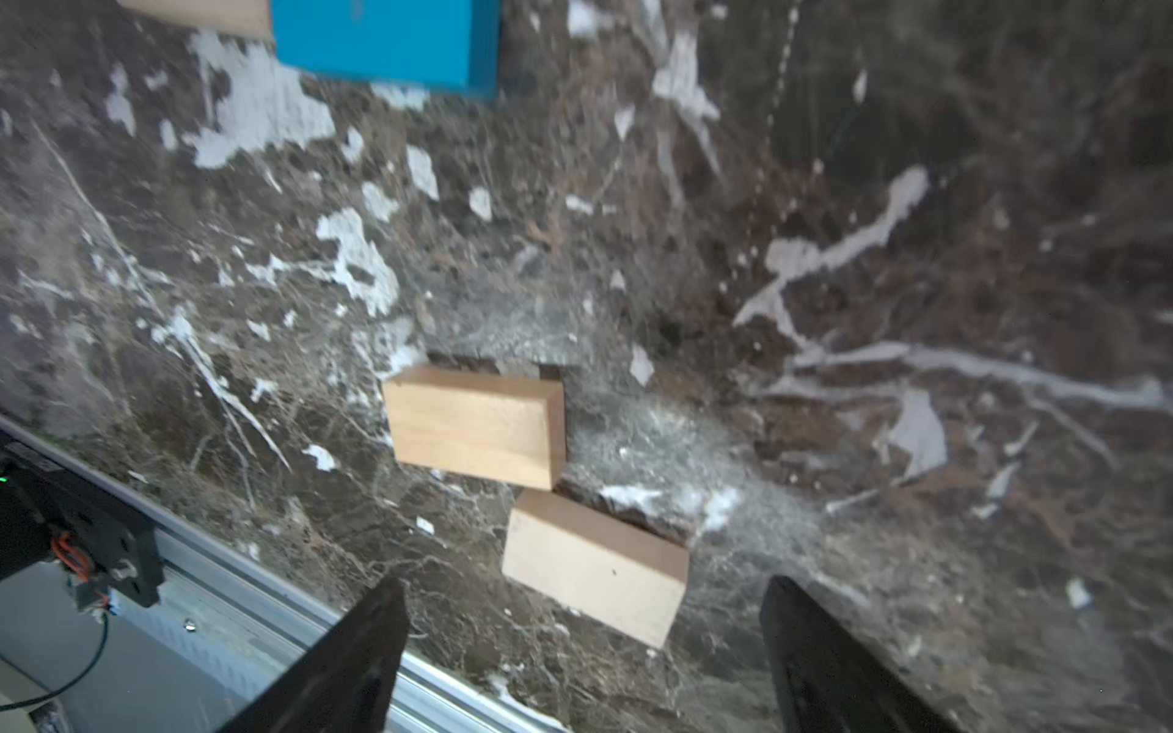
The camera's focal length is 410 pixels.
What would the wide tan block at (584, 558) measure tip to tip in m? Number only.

0.059

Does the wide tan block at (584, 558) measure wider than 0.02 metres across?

yes

